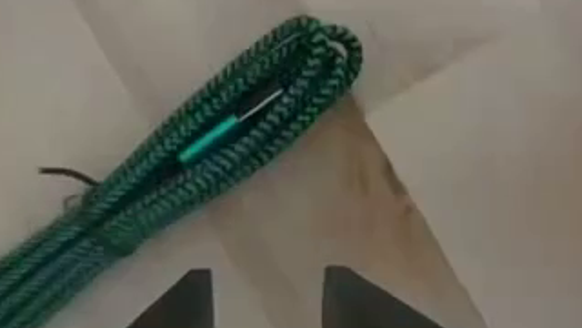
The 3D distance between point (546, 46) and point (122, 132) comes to 103 mm.
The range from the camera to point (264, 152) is 135 mm.
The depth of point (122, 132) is 149 mm.
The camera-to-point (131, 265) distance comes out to 152 mm.
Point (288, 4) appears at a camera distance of 144 mm.
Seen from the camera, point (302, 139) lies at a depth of 148 mm.
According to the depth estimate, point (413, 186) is 148 mm from the camera.
